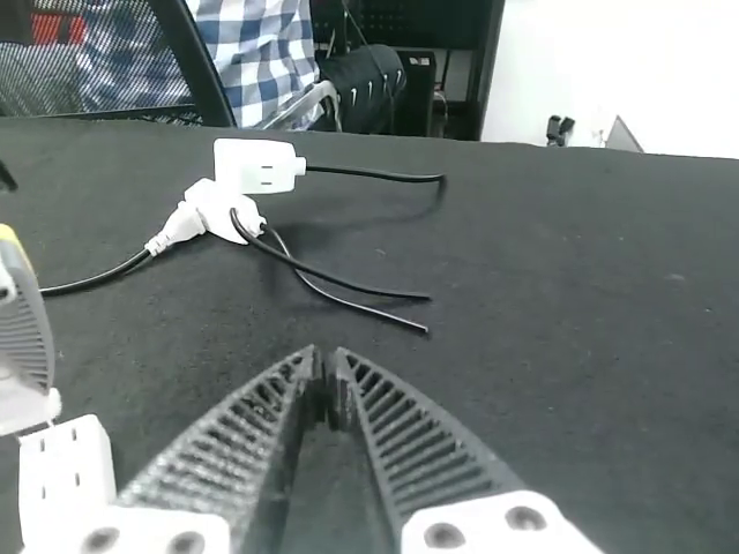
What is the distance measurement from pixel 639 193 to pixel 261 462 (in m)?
0.34

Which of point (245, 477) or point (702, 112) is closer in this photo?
point (245, 477)

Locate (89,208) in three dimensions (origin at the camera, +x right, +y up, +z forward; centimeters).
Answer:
(-18.4, 4.3, 35.5)

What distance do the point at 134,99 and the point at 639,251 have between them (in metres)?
0.60

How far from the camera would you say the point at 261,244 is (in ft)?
0.99

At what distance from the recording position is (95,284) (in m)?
0.30

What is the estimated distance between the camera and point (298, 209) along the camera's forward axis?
1.143 ft

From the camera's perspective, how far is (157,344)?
268 millimetres

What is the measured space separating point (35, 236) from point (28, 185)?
2.62 inches

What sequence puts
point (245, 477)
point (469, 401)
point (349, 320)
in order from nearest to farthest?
point (245, 477), point (469, 401), point (349, 320)

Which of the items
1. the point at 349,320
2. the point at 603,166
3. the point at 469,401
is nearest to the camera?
the point at 469,401

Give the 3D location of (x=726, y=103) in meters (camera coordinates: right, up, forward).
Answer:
(0.554, 0.257, 0.798)

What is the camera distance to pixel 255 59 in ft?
2.26

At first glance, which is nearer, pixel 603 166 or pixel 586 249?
pixel 586 249

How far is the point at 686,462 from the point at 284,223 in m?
0.25

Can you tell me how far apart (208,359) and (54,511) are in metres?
0.09

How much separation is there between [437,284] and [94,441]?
0.595 feet

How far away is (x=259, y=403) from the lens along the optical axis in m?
0.11

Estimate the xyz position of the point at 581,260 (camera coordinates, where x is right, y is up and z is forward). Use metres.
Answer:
(0.127, 0.007, 0.306)

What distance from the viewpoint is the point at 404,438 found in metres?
0.10

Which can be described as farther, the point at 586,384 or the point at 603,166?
the point at 603,166

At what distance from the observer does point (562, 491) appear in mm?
210

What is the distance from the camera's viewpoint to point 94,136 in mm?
427
